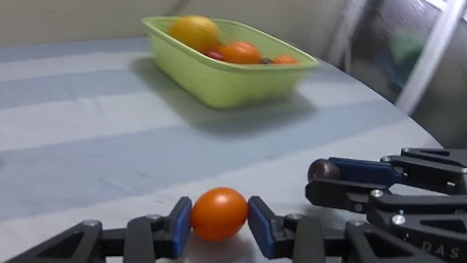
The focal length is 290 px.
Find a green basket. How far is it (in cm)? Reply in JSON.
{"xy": [224, 85], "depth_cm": 25.0}
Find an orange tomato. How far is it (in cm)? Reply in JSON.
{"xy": [218, 215], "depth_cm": 13.9}
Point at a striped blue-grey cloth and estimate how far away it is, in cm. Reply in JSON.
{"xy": [29, 142], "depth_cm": 17.5}
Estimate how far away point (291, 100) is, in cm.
34.3
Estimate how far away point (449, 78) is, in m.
0.448
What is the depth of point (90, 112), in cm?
22.5
